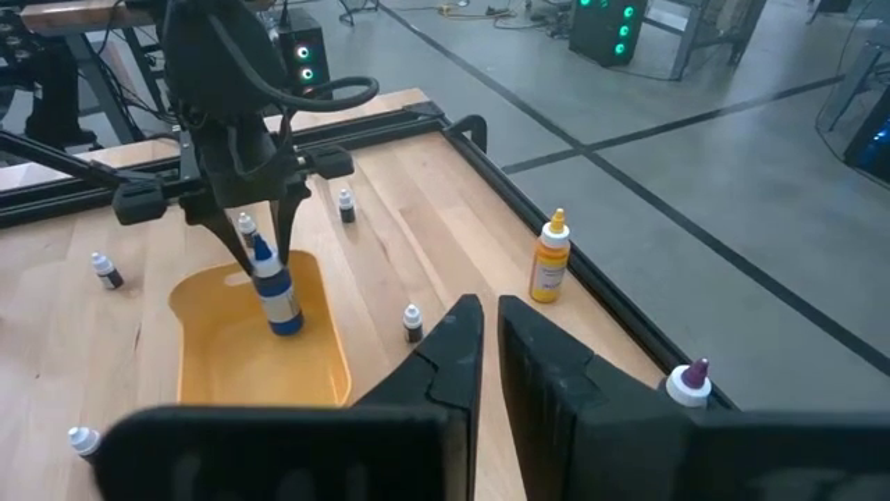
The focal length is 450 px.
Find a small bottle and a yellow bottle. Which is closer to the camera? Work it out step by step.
Small bottle: at (273, 284), depth ≈ 41.9 cm
Yellow bottle: at (551, 249), depth ≈ 46.5 cm
Depths: 41.9 < 46.5
Answer: small bottle
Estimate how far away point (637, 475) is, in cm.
4.5
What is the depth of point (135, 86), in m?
2.417
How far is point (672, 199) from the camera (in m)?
2.036
